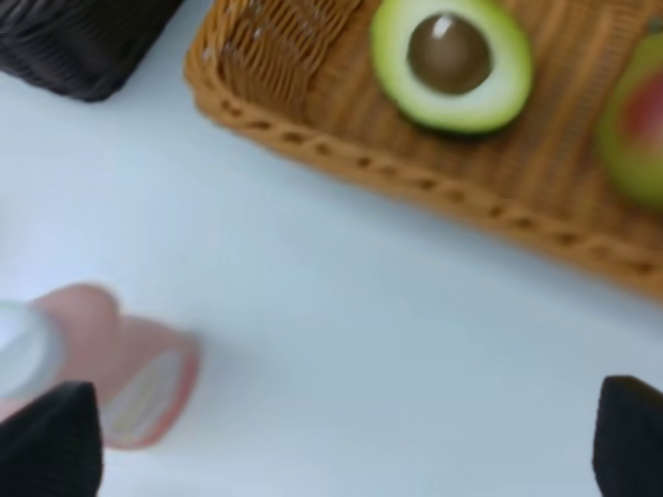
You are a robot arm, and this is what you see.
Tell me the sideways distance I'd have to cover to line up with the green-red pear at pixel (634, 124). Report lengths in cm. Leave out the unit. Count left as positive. -11.0
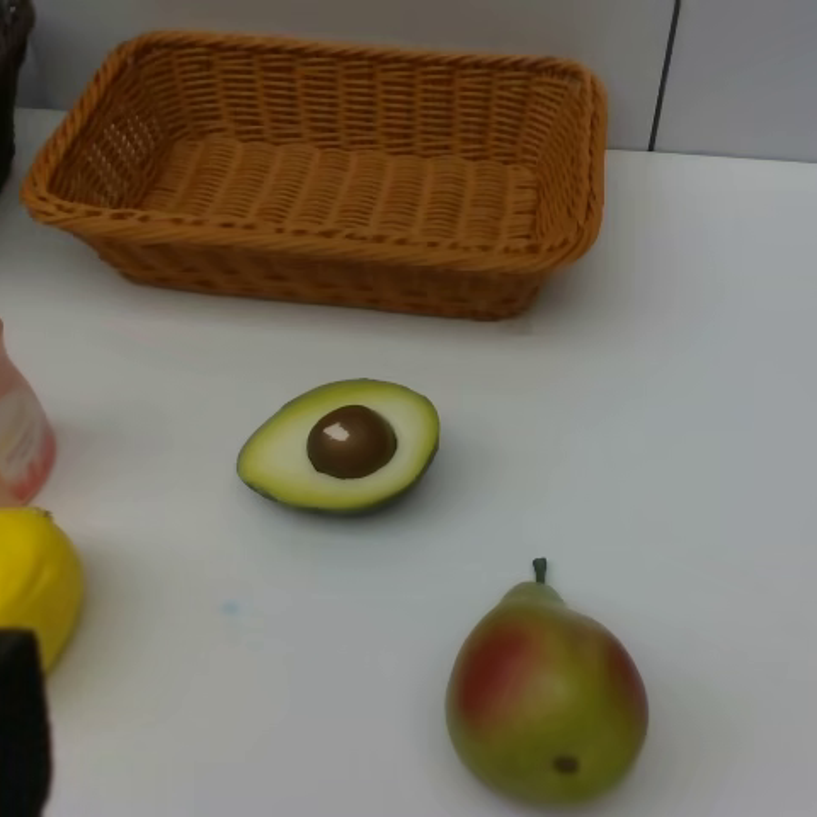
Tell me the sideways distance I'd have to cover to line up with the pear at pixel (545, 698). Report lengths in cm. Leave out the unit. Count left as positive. -3.6
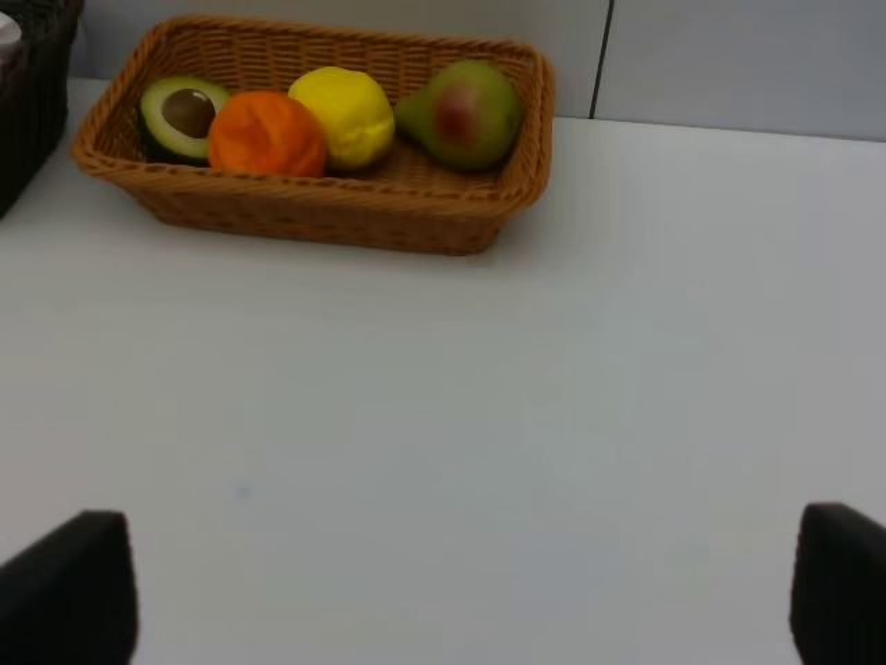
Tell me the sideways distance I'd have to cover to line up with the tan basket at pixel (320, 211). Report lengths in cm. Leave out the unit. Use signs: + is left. 7.5
